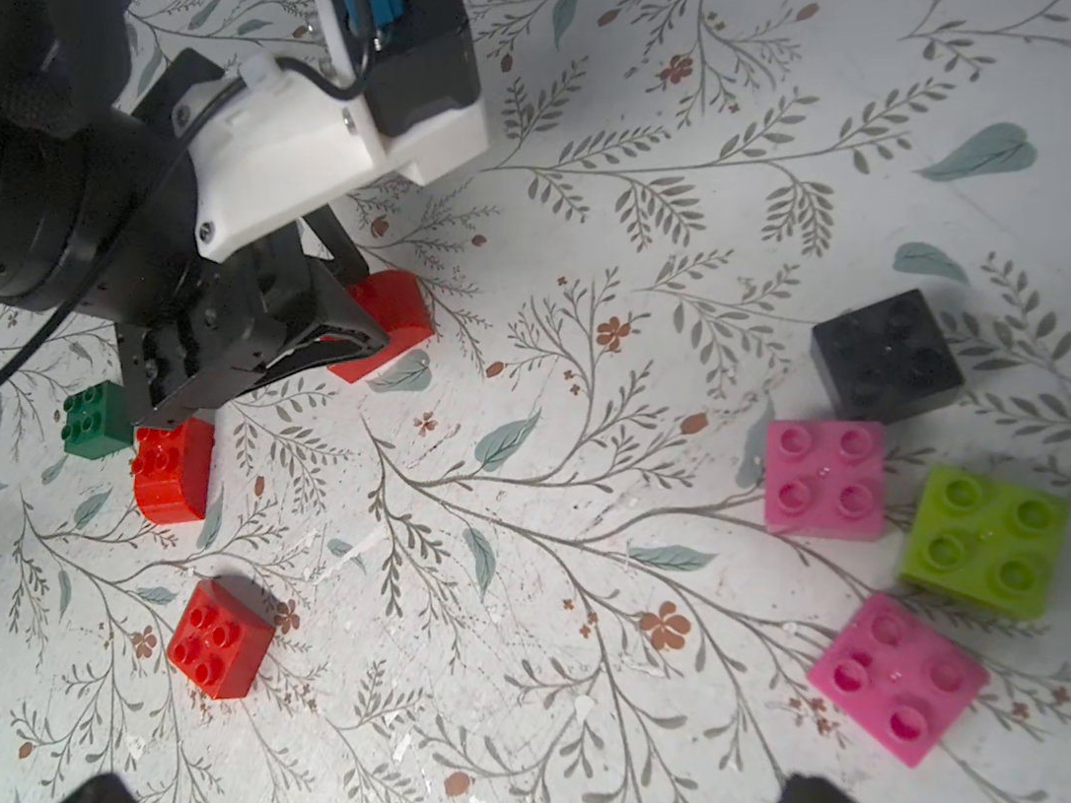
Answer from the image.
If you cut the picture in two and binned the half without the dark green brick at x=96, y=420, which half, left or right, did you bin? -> Right.
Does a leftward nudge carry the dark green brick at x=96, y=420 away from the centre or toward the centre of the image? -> Away from the centre.
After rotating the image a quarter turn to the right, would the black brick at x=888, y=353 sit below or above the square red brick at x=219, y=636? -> Below.
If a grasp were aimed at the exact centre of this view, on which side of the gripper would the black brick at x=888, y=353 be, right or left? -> Right.
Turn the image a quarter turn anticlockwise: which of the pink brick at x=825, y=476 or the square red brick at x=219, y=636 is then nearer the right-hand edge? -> The square red brick.
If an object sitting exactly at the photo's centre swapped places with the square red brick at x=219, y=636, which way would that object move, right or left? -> Left.
